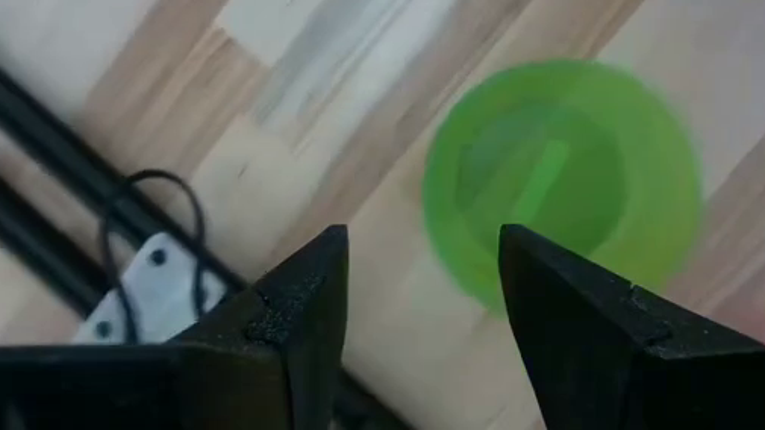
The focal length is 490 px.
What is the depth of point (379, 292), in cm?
28.4
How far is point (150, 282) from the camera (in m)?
0.27
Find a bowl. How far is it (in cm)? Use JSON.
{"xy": [562, 180], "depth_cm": 26.7}
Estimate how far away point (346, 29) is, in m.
0.27
